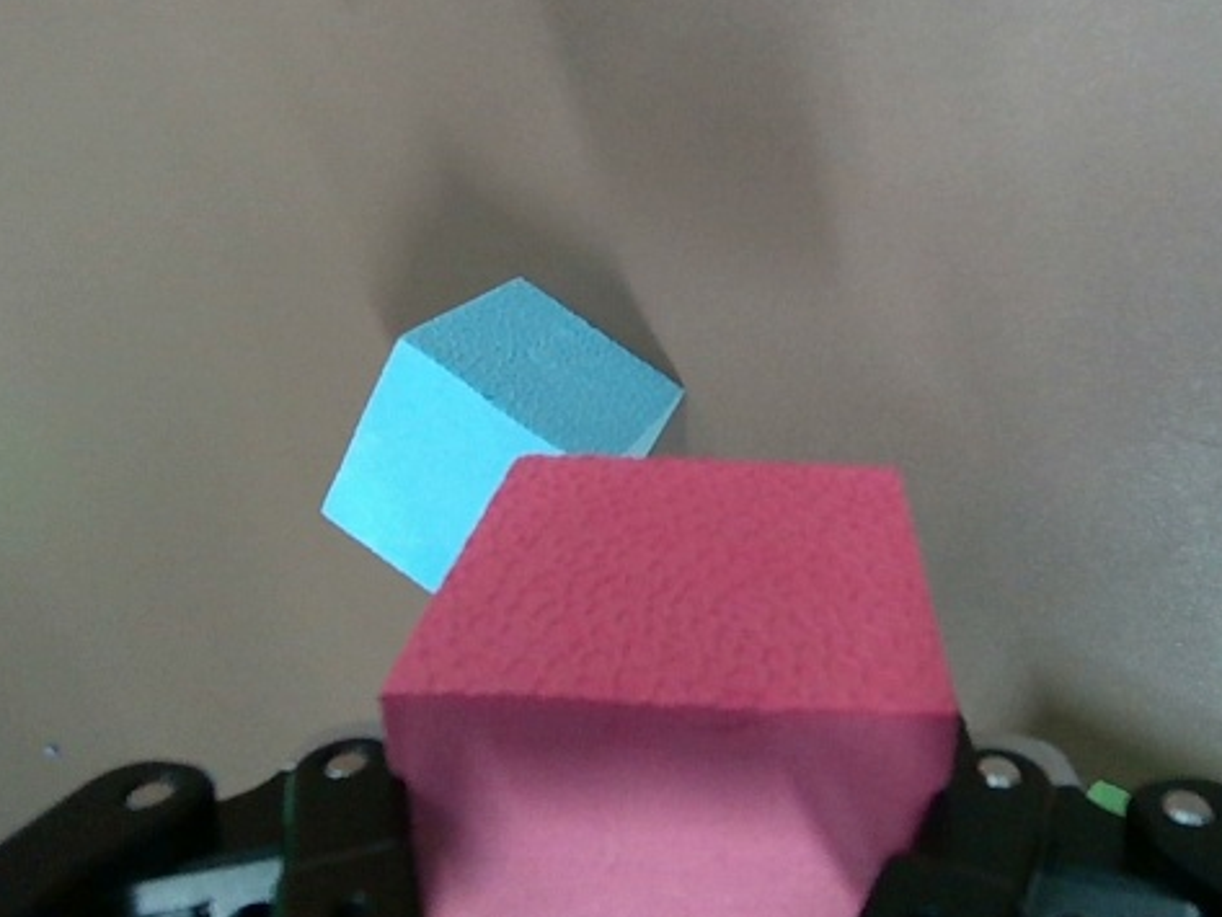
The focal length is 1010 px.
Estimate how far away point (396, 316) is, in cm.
30.7
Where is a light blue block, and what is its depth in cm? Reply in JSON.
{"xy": [505, 378], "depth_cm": 24.6}
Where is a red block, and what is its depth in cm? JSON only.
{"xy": [670, 696], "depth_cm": 10.4}
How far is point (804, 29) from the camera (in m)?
0.24
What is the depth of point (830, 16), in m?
0.24
